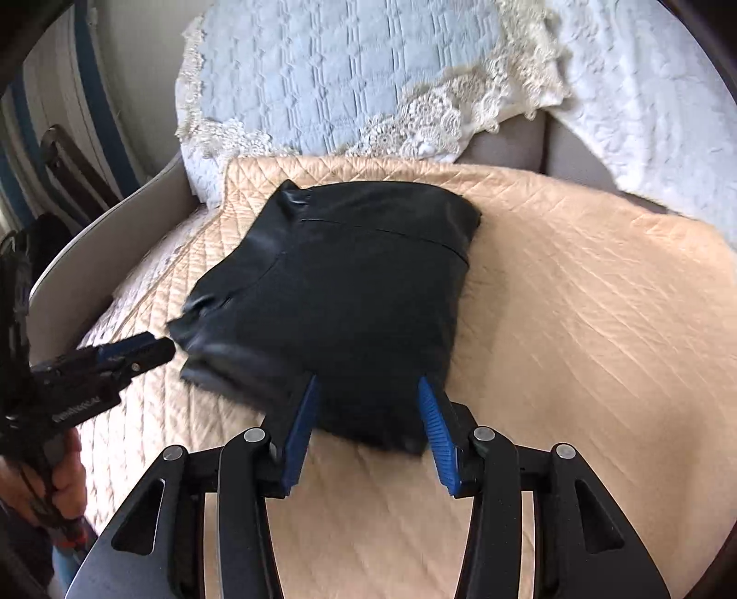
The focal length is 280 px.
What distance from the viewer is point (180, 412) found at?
190 mm

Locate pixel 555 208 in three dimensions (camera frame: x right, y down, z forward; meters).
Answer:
(0.251, -0.132, 0.298)

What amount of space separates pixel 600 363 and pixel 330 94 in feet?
1.512

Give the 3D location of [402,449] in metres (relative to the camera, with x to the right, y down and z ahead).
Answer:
(0.021, 0.084, 0.152)

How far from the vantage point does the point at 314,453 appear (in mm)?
163

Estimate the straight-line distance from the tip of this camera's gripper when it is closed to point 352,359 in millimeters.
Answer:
30

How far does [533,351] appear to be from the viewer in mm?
197

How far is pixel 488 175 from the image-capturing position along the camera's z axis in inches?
12.60

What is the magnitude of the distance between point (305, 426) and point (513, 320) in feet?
0.649

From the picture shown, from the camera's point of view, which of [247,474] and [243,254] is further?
[243,254]

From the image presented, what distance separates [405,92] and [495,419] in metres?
0.377

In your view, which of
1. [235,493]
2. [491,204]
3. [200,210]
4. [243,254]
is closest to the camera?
[235,493]

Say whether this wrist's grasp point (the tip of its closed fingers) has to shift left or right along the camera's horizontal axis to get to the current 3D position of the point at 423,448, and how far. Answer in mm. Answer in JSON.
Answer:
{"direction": "right", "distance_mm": 31}

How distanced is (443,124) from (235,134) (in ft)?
1.212

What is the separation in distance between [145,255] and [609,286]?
2.498 feet

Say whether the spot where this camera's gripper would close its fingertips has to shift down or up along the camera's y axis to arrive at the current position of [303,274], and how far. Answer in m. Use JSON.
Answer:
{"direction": "up", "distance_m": 0.060}

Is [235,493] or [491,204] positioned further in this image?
[491,204]

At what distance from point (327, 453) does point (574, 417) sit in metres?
0.180

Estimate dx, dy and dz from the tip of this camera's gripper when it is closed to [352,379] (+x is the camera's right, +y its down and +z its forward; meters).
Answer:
(-0.009, 0.003, 0.022)

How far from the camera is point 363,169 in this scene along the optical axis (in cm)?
36.3

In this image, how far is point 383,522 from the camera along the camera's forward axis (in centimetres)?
12.7

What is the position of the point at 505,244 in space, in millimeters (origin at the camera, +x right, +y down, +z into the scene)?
(151, -69, 278)

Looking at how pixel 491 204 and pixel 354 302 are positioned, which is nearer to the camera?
pixel 354 302

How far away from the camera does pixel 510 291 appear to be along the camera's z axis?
9.38 inches

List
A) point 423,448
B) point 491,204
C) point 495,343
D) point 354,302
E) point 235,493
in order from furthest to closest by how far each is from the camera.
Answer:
point 491,204 > point 495,343 > point 354,302 > point 423,448 > point 235,493

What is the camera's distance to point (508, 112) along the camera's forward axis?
26.7 cm

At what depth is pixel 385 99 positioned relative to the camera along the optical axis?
11.95 inches
